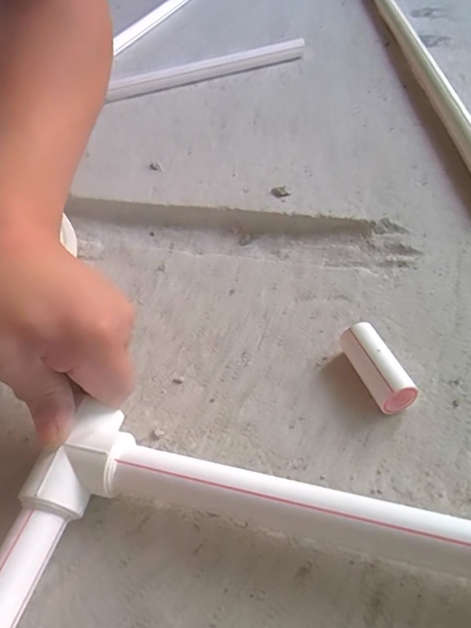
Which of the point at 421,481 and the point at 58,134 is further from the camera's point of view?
the point at 58,134

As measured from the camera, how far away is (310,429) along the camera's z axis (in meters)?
0.30

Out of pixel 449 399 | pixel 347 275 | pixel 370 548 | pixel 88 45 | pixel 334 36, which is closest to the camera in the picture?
pixel 370 548

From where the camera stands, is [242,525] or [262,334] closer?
[242,525]

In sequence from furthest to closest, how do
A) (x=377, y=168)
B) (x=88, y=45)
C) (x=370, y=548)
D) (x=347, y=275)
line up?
(x=377, y=168) > (x=347, y=275) > (x=88, y=45) > (x=370, y=548)

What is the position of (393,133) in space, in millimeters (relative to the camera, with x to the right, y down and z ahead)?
(181, -206, 539)

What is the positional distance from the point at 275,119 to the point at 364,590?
1.711 feet

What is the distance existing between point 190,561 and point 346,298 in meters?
0.22

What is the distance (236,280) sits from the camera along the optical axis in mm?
397

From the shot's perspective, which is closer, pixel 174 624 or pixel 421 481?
pixel 174 624

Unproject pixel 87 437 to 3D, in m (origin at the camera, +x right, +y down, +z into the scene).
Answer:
(-0.084, 0.070, 0.267)

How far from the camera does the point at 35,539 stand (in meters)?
0.24

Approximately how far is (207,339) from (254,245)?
0.480ft

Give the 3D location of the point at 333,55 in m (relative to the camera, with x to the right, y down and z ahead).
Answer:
(0.155, -0.407, 0.744)

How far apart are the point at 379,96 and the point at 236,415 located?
19.39 inches

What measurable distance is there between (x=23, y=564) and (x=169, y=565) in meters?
0.07

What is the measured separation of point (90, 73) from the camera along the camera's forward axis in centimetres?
33.4

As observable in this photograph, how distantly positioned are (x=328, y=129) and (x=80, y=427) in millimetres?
461

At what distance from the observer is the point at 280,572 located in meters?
0.24

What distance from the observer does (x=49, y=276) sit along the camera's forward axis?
24.9 cm

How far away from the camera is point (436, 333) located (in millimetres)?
337

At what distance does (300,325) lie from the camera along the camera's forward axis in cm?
35.7

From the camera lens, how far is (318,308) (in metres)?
0.37
